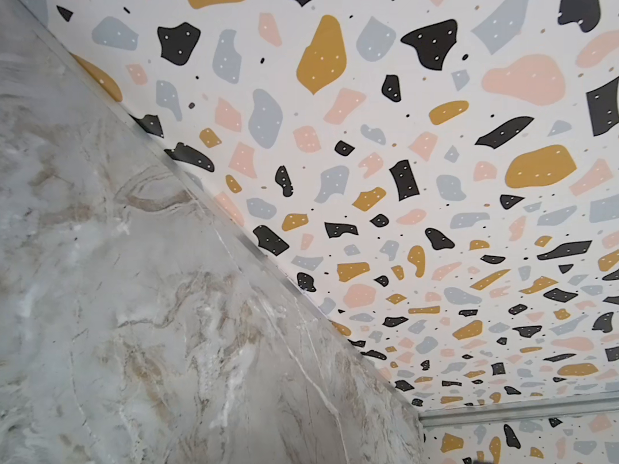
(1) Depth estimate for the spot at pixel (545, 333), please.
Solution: Somewhere near 65.3 centimetres.
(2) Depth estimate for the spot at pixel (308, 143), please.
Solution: Somewhere near 42.2 centimetres.
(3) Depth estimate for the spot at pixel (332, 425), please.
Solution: Somewhere near 54.0 centimetres.
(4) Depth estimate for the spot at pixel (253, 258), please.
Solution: Somewhere near 49.1 centimetres.
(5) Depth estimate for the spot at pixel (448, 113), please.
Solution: Somewhere near 38.8 centimetres.
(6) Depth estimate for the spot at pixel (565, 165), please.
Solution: Somewhere near 42.0 centimetres.
